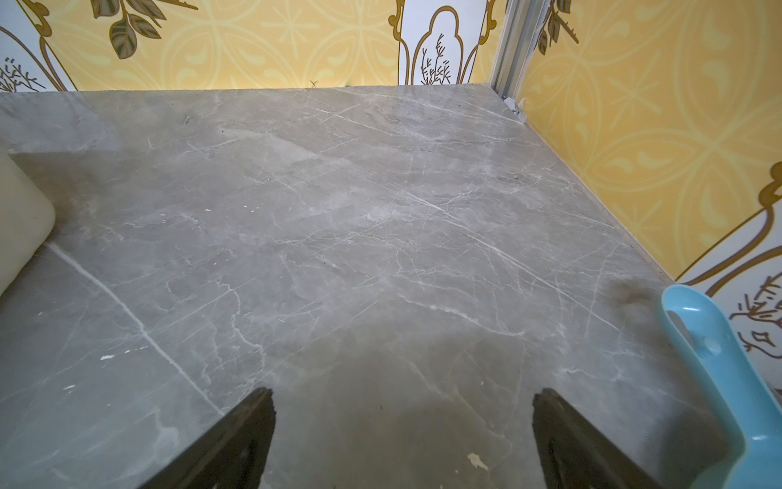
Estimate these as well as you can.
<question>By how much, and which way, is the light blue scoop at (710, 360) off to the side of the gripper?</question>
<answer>174 mm right.</answer>
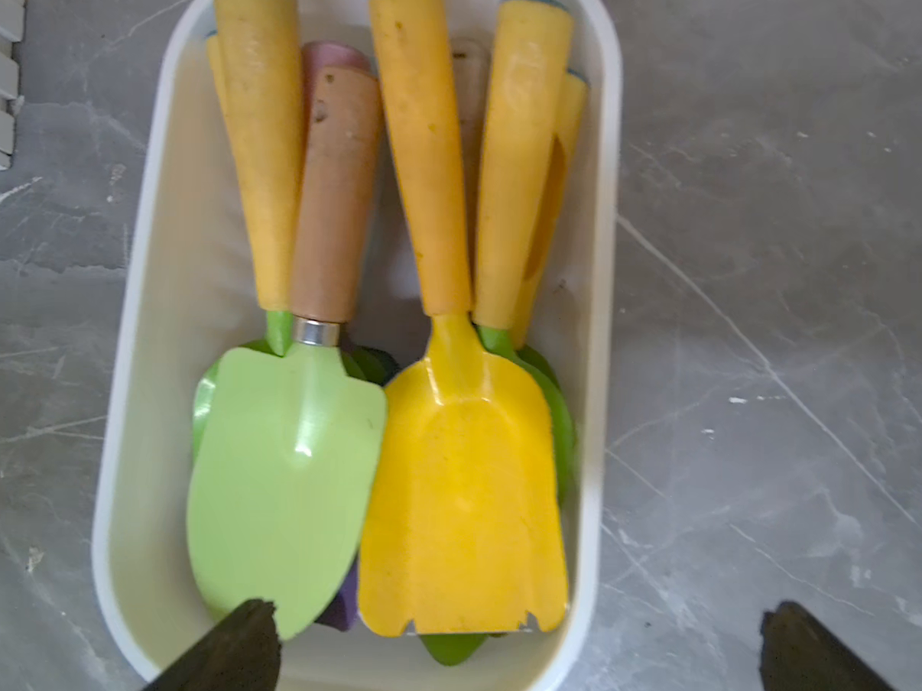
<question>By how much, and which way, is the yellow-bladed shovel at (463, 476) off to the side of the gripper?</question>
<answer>15 mm left.</answer>
